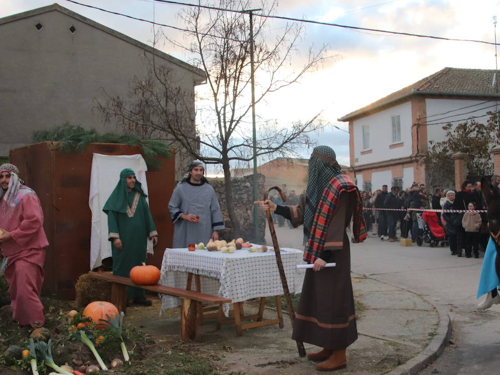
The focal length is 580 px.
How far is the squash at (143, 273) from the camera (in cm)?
717.6
